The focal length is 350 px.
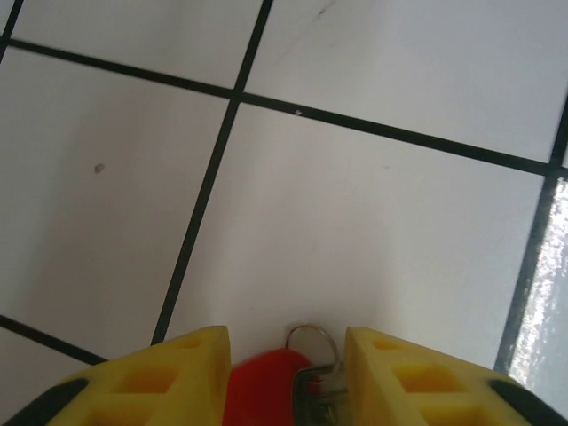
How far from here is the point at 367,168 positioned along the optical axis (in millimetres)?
109

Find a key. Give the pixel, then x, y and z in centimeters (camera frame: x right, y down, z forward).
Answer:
(262,390), at (-0.6, 5.1, 10.2)

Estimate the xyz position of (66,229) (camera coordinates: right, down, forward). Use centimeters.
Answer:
(-7.7, 0.5, 12.4)

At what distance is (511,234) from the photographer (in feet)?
0.33

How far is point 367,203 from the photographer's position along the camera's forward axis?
0.354 feet

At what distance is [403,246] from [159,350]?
7.2cm

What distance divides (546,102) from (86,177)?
0.15 metres

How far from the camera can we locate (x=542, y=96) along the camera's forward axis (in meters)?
0.10

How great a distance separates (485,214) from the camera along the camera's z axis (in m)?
0.10

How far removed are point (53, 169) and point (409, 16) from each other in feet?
0.44

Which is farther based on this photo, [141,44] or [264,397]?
[141,44]

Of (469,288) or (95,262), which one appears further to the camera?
(95,262)

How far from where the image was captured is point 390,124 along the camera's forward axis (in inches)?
4.31

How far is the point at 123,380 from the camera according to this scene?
0.07 meters

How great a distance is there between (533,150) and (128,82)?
0.14m

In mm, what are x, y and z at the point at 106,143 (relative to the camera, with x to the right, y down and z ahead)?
(-63, -26, 125)

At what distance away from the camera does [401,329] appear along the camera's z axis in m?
0.10
